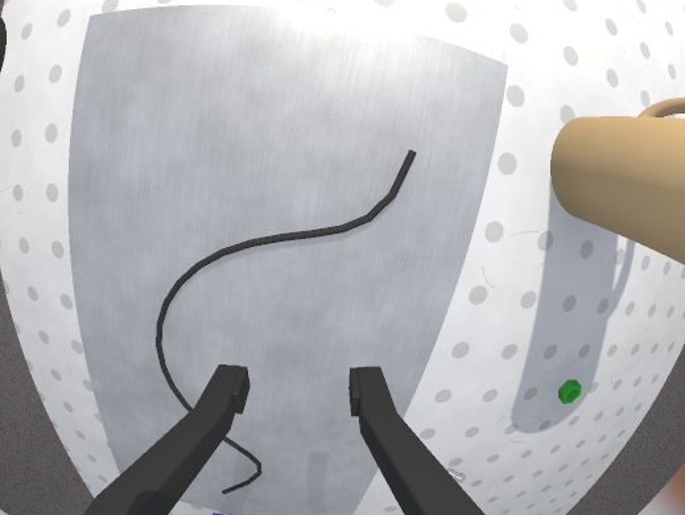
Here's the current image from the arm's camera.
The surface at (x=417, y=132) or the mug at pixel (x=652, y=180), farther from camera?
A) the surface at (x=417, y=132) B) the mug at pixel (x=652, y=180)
A
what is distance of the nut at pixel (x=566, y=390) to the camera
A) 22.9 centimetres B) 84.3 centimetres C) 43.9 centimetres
A
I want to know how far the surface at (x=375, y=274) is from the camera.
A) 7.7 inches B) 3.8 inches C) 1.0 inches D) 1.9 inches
A
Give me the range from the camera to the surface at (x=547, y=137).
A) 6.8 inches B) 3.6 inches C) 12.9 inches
A
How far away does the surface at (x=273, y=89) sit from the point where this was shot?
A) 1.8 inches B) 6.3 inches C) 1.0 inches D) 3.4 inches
B
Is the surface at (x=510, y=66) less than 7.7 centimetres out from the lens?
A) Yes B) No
B
